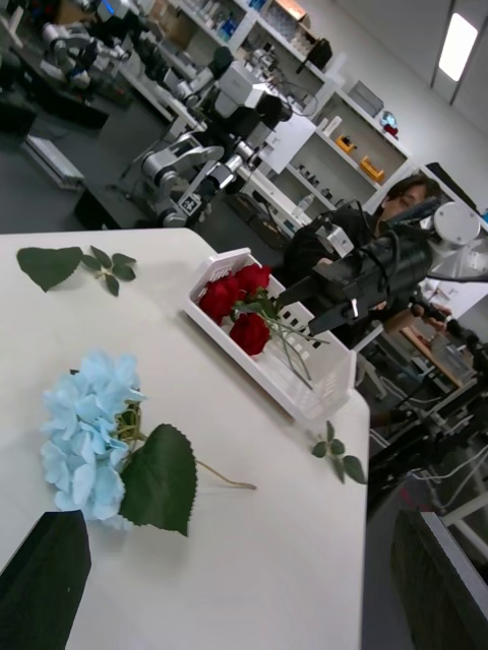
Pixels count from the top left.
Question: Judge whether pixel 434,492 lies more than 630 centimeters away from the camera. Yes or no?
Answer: no

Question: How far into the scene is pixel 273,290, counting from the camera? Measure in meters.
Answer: It's roughly 0.946 meters from the lens.

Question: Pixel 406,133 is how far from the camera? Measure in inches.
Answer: Roughly 203.4 inches.

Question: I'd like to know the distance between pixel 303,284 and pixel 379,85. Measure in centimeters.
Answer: Estimated: 572.5 centimeters.

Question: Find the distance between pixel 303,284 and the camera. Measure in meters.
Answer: Close to 0.622 meters.

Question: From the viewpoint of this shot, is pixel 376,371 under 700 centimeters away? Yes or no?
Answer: yes

